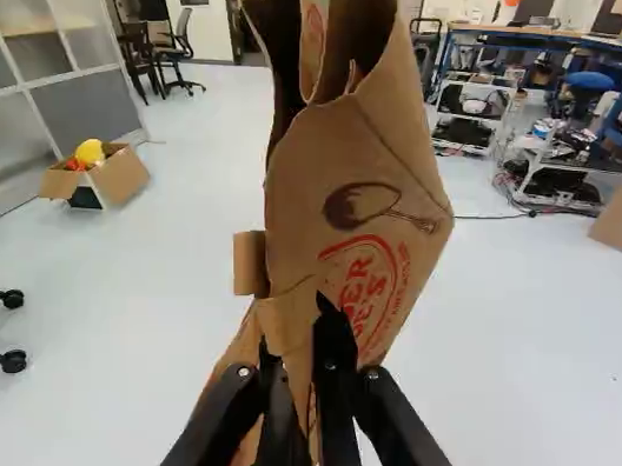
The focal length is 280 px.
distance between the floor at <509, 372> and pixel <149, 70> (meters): 5.04
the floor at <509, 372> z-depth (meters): 1.00
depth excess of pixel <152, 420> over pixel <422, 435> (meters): 0.76
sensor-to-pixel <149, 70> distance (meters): 3.97
